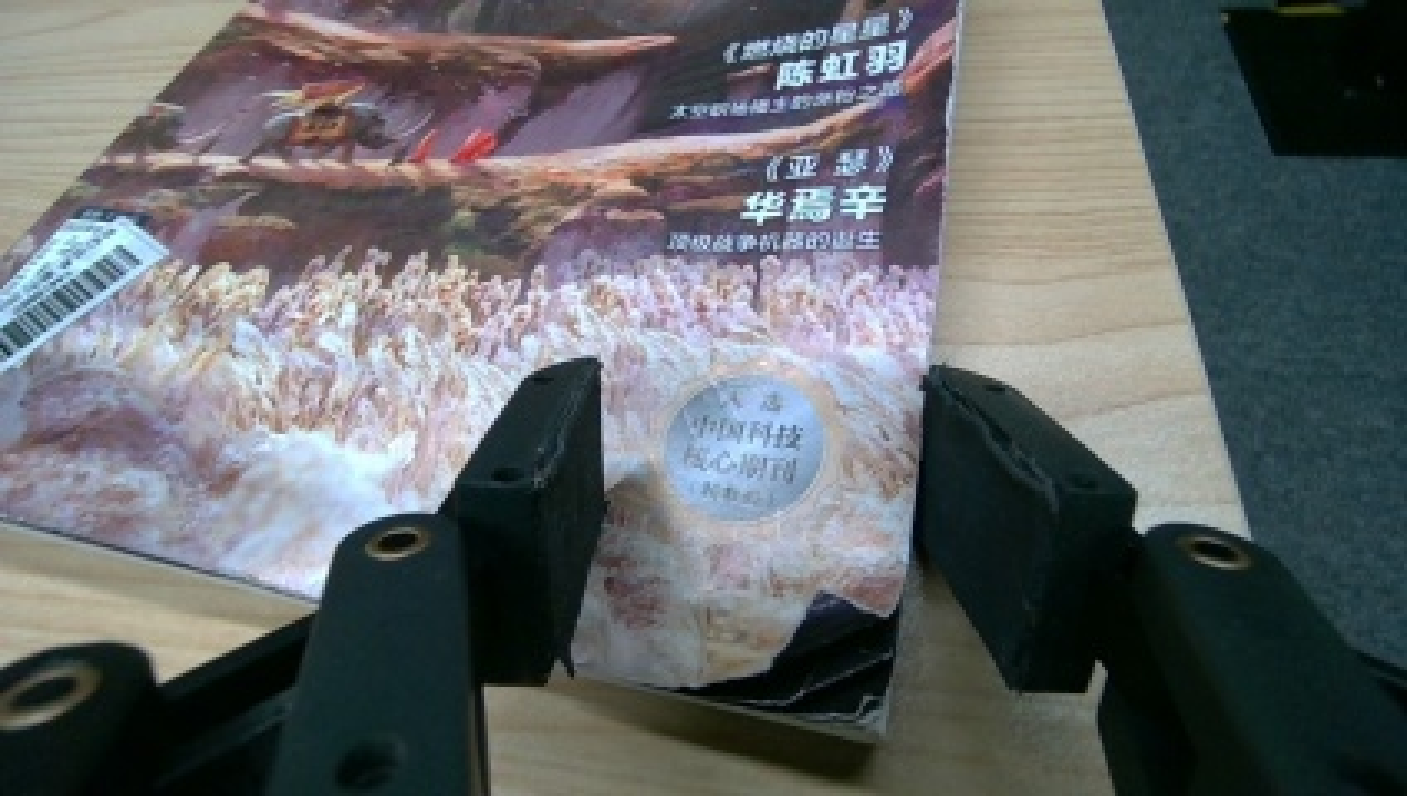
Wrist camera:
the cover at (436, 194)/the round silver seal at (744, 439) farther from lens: The cover
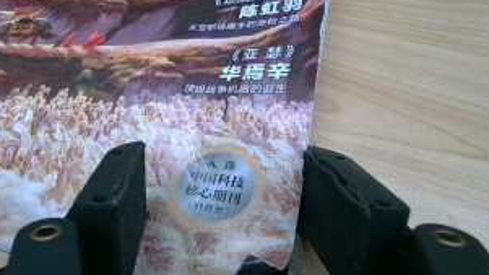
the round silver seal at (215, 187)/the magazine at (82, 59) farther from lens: The magazine
